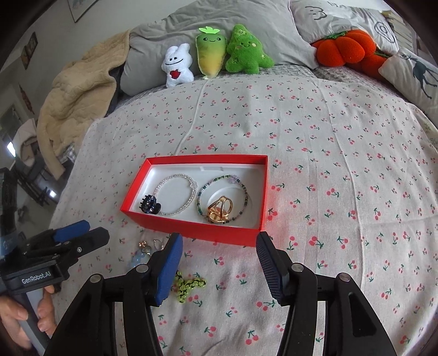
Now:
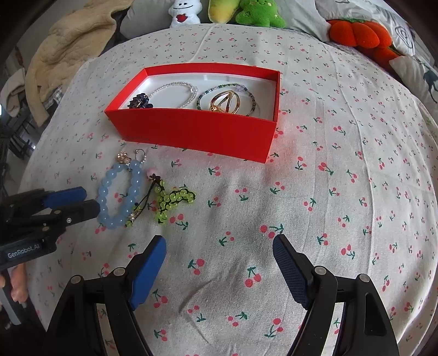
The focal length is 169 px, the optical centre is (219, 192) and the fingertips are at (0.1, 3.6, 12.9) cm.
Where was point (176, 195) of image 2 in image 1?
[191, 281]
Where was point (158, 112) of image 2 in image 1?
[167, 221]
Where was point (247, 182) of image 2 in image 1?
[246, 268]
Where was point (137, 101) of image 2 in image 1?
[146, 204]
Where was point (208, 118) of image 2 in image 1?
[207, 228]
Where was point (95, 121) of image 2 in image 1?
[113, 204]
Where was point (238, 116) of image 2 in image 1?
[230, 226]
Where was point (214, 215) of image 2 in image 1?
[221, 295]
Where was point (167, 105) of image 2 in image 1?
[173, 204]
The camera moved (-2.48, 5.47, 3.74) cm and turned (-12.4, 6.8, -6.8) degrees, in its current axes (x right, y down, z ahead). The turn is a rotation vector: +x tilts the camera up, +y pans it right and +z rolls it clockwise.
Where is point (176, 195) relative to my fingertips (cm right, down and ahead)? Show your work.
Match in image 1: (191, 281)
Lens distortion: too large to triangulate
Depth ≈ 14.5 cm
Right of the camera = (x - centre x) × depth / focal length = (176 - 219) × 14.5 / 169 = -3.7 cm
Down from the camera = (y - centre y) × depth / focal length = (195 - 192) × 14.5 / 169 = 0.3 cm
From the fingertips = (right, down, depth) - fingertips = (-3.7, 0.3, 14.5) - (0.1, 3.6, 12.9) = (-3.8, -3.3, 1.6) cm
Would closing now pinch that exact spot? no
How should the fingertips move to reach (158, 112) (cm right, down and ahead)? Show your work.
Match in image 1: (167, 221)
Lens distortion: too large to triangulate
Depth ≈ 12.8 cm
Right of the camera ≈ -5.4 cm
Down from the camera ≈ -6.9 cm
From the fingertips = (right, down, depth) - fingertips = (-5.4, -6.9, 12.8) - (0.1, 3.6, 12.9) = (-5.5, -10.5, -0.1) cm
Would closing now pinch that exact spot? no
